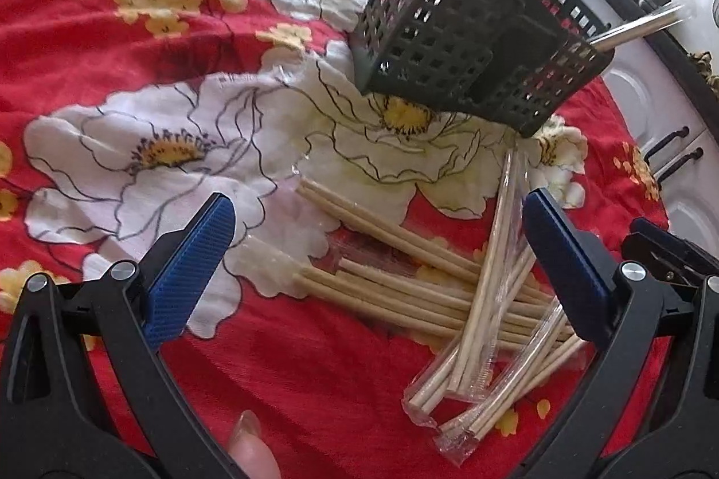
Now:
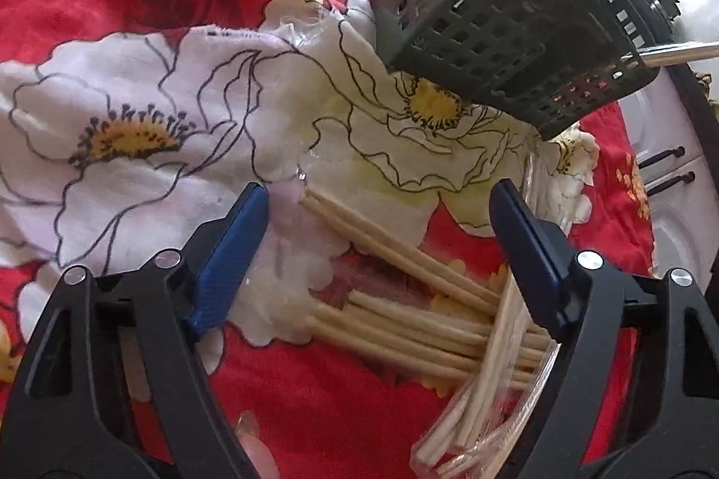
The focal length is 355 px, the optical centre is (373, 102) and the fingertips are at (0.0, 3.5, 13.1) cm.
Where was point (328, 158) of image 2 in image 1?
[319, 161]
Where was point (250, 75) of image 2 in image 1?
[253, 106]
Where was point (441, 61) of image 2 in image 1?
[407, 80]
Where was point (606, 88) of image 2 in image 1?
[569, 79]
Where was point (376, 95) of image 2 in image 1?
[354, 113]
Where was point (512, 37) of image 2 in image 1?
[460, 50]
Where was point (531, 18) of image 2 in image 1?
[471, 31]
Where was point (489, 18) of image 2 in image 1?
[436, 38]
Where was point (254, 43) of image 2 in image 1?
[253, 83]
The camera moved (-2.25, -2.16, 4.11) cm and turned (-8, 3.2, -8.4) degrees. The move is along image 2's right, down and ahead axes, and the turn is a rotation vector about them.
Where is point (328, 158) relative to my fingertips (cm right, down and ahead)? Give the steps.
Match in image 1: (319, 161)
Lens distortion: small
With the camera's turn undone = (319, 161) rotated by (8, -3.2, 8.4) degrees = (295, 101)
Parallax in y = 101 - 158 = -57 px
Pixels from centre = 101 - 102 = -1 px
Depth = (focal length * move down - pixels from centre * move ahead) / parallax = (355 * (-2.16) - (-1) * 4.11) / (-57) = (-766.8 - (-4.11)) / (-57) = -762.69 / (-57) = 13.4 cm
Right of the camera = (x - centre x) * depth / focal length = (328 - 373) * 13.4 / 355 = -1.7 cm
Down from the camera = (y - centre y) * depth / focal length = (158 - 102) * 13.4 / 355 = 2.1 cm
Offset = (right, down, depth) - fingertips = (-1.7, 2.1, 13.4) - (0.0, 3.5, 13.1) = (-1.7, -1.4, 0.3) cm
Between the fingers? maybe
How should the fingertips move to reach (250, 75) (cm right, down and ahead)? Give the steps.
Match in image 1: (253, 106)
Lens distortion: small
With the camera's turn undone = (253, 106) rotated by (8, -3.2, 8.4) degrees = (233, 36)
Parallax in y = 36 - 75 = -39 px
Pixels from centre = 36 - 102 = -66 px
Depth = (focal length * move down - pixels from centre * move ahead) / parallax = (355 * (-2.16) - (-66) * 4.11) / (-39) = (-766.8 - (-271.26)) / (-39) = -495.54 / (-39) = 12.7 cm
Right of the camera: about -4.6 cm
Down from the camera: about -1.0 cm
Offset = (right, down, depth) - fingertips = (-4.6, -1.0, 12.7) - (0.0, 3.5, 13.1) = (-4.6, -4.5, -0.4) cm
Between the fingers? no
